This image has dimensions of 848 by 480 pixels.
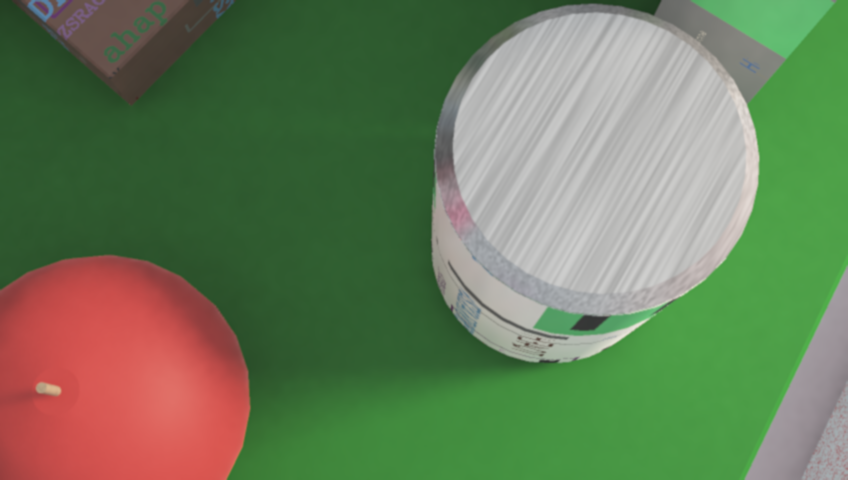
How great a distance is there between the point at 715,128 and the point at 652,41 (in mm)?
25

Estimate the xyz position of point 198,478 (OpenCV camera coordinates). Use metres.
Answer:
(-0.059, 0.062, 0.281)

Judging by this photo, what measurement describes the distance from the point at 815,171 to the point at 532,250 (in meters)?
0.160

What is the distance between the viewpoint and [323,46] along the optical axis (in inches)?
14.33

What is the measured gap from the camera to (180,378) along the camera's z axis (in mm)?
274

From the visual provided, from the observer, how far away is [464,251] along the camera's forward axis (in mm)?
246

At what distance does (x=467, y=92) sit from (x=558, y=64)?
2.2cm

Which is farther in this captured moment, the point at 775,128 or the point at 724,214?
the point at 775,128

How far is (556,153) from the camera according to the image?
241mm

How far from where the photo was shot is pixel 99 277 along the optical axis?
282 mm

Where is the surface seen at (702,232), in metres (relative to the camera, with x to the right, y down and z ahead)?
(0.062, -0.002, 0.237)

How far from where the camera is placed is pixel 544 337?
0.281m

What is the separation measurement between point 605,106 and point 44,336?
0.149 m

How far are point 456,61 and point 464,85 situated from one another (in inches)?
4.72

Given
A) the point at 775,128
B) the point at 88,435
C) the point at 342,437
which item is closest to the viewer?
the point at 88,435

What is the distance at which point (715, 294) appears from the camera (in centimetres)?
34.5

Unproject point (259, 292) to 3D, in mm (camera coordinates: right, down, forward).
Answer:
(-53, 17, 346)

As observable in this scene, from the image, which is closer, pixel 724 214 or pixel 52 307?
pixel 724 214

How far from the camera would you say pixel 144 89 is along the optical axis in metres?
0.358

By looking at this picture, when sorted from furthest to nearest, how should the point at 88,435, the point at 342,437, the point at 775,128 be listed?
the point at 775,128 → the point at 342,437 → the point at 88,435

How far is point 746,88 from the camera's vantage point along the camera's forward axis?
0.312 meters

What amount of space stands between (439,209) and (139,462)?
0.098 meters
